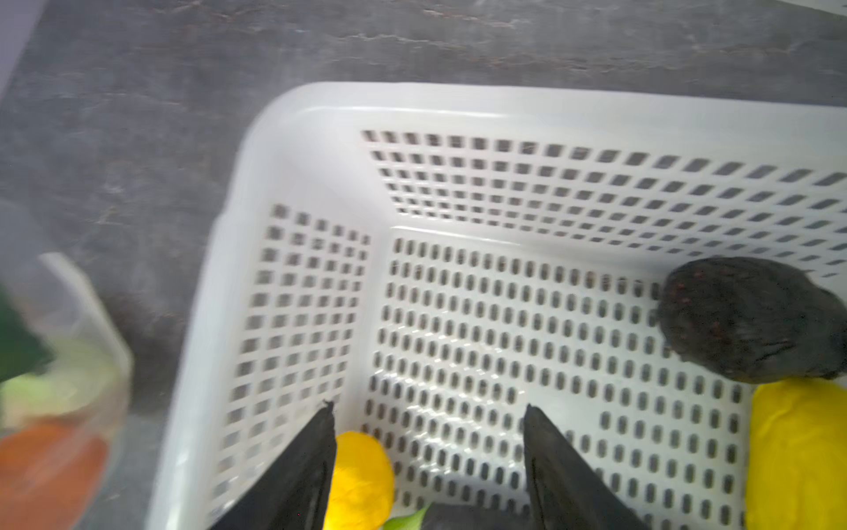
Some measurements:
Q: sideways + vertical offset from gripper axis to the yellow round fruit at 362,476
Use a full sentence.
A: It's 0.036 meters to the left and 0.093 meters down in the gripper's frame.
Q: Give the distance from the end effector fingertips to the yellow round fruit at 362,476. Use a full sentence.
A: The gap from the gripper tips to the yellow round fruit at 362,476 is around 0.106 meters.
